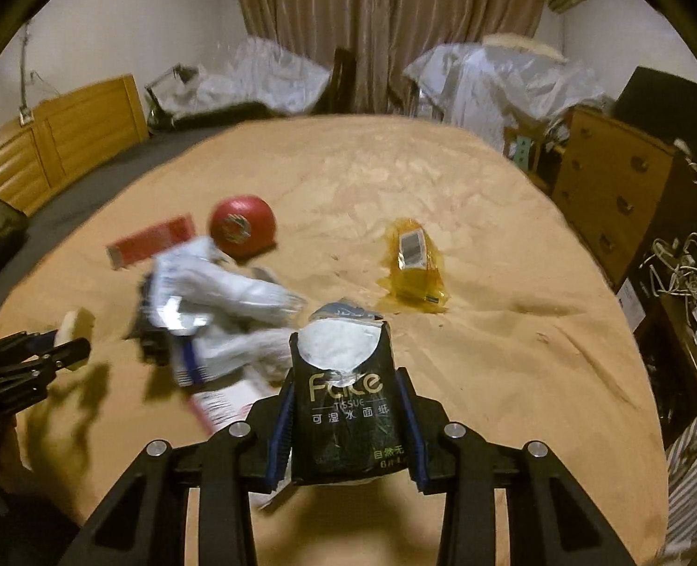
Of the two, the spot at pixel <386, 232> and the spot at pixel <532, 138>, the farther is the spot at pixel <532, 138>.
Of the two, the spot at pixel <153, 254> and the spot at pixel <447, 203>, the farther is the spot at pixel <447, 203>.
Of the two, the spot at pixel <517, 359> and the spot at pixel <124, 302>, the farther is the spot at pixel <124, 302>.
The spot at pixel <511, 119> lies at roughly 133.8 centimeters from the camera.
The spot at pixel <447, 203> and the spot at pixel <153, 254> are 42.7 centimeters apart.
The actual distance between the spot at pixel <124, 302> and the spot at pixel <386, 232> is close to 31.8 centimeters.
